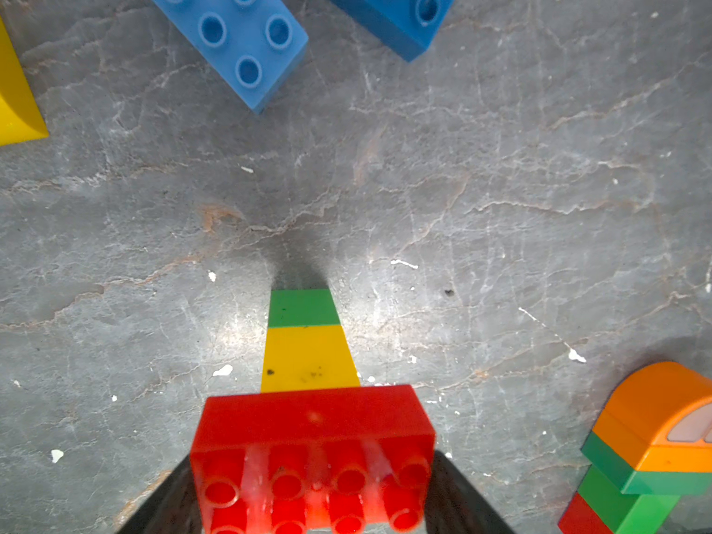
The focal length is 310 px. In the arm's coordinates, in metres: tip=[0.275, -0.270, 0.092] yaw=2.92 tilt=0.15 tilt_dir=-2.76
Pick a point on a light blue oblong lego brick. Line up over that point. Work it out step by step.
Light blue oblong lego brick: pixel (236, 43)
Where the gripper would land: (316, 461)
Offset right in the picture ~ -0.020 m
Offset up in the picture ~ 0.115 m
Picture right, in the arm's axes = (cos(yaw), sin(yaw)) = (cos(2.92), sin(2.92)) = (-0.976, 0.220)
Picture up, in the arm's axes = (-sin(yaw), cos(yaw)) = (-0.220, -0.976)
Move = offset right * picture right + offset up * picture up = -0.020 * (-0.976, 0.220) + 0.115 * (-0.220, -0.976) = (-0.006, -0.117) m
Target = tip + move = (0.275, -0.270) + (-0.006, -0.117) = (0.269, -0.387) m
Length of the move = sqrt((-0.006)**2 + (-0.117)**2) = 0.117 m
Lined up before moving (within 0.02 m)? 0.117 >= 0.02, so no
